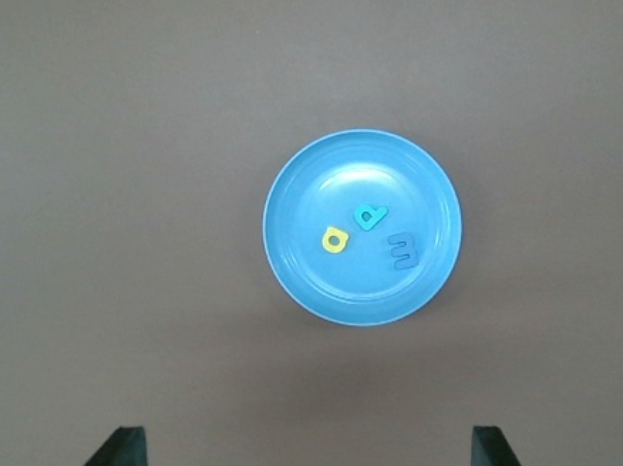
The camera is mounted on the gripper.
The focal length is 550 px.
**Question:** Gripper vs the blue plate seen at (367,185) in the camera picture: move up or move down to point straight at it?
**Answer:** up

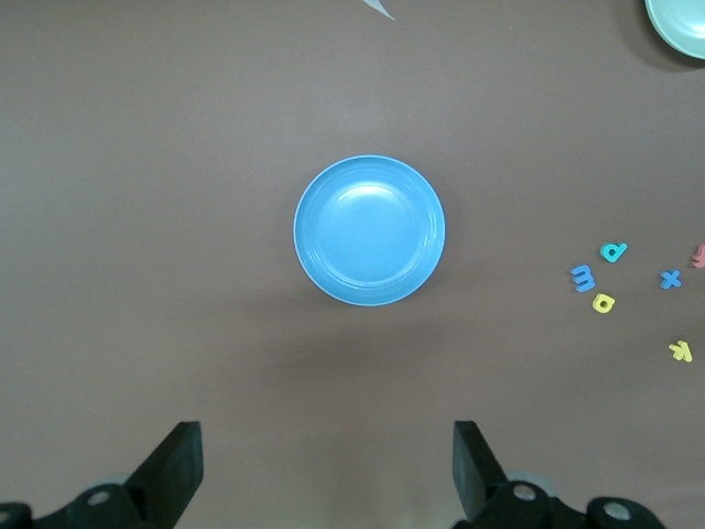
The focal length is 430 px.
**Question:** Gripper vs the blue plate seen at (368,220) in the camera picture: move up or move down to point straight at it?
**Answer:** up

